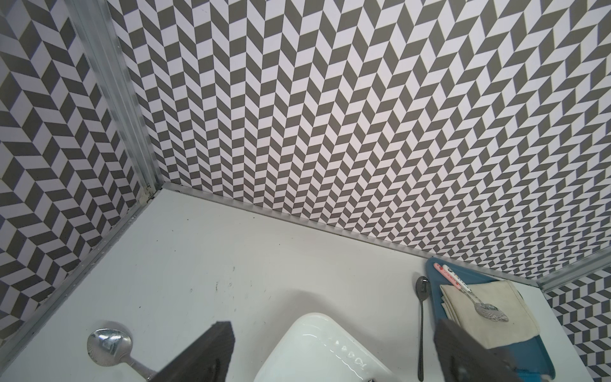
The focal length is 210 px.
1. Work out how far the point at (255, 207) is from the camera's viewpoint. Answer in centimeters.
54.3 cm
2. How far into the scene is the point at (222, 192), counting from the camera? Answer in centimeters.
52.4 cm
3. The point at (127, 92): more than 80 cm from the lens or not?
nope
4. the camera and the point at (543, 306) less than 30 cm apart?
nope
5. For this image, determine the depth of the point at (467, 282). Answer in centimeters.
58.5 cm
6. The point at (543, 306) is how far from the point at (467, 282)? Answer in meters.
0.282 m
